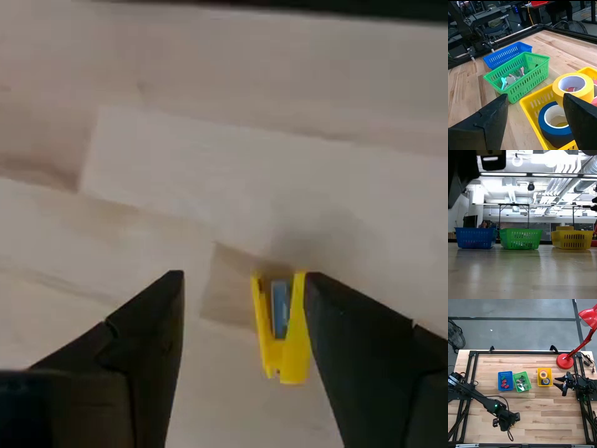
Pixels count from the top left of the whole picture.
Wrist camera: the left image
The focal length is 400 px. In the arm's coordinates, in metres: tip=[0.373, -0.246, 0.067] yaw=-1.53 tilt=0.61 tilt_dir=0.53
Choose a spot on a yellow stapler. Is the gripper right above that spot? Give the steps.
Yellow stapler: pixel (282, 327)
Where the gripper would land: (277, 298)
Gap right in the image ≈ 0.001 m
Gap up in the image ≈ -0.010 m
Image right, in the arm's axes = (cos(yaw), sin(yaw)) = (cos(-1.53), sin(-1.53)) = (0.041, -0.999)
Image up, in the arm's axes = (-sin(yaw), cos(yaw)) = (0.999, 0.041)
Move = gap right × image right + gap up × image up = 0.001 × (0.041, -0.999) + (-0.010) × (0.999, 0.041) = (-0.010, -0.001) m
New position = tip + move = (0.373, -0.246) + (-0.010, -0.001) = (0.363, -0.247) m
Distance to move = √((-0.010)² + (-0.001)²) = 0.010 m
Lined up (within 0.02 m)? 0.010 < 0.02, so yes
